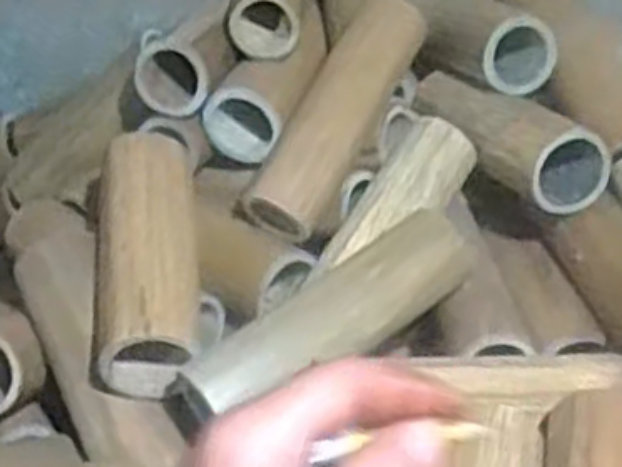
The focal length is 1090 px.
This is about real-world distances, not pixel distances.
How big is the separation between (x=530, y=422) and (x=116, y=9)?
63.6 cm

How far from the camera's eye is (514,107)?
73.4 cm

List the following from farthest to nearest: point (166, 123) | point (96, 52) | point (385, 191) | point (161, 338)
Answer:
point (96, 52) > point (166, 123) > point (385, 191) > point (161, 338)

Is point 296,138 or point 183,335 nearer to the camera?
point 183,335

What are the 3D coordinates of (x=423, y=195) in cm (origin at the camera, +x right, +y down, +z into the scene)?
(7.3, -2.5, 70.4)

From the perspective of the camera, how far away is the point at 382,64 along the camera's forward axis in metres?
0.72

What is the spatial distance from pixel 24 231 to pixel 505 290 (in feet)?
1.05

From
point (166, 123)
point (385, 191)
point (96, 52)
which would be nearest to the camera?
point (385, 191)

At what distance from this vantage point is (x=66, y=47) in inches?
41.08

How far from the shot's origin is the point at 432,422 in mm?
357

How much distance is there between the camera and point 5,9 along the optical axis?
3.420 ft

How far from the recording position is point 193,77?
31.13 inches

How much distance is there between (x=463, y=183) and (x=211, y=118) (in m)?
0.19

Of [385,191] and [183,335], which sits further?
[385,191]

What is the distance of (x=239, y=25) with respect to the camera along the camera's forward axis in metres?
0.79

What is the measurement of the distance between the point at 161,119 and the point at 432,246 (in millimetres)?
251

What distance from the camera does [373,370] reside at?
0.35 meters

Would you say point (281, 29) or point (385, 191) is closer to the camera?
point (385, 191)

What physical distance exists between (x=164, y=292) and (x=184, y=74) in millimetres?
216

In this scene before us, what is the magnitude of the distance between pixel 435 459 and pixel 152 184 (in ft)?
1.28

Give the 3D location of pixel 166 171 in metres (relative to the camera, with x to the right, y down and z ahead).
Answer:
(-0.094, -0.040, 0.720)

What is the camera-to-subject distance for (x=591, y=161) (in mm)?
682

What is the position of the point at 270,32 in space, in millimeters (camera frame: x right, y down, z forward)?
(-30, -146, 801)
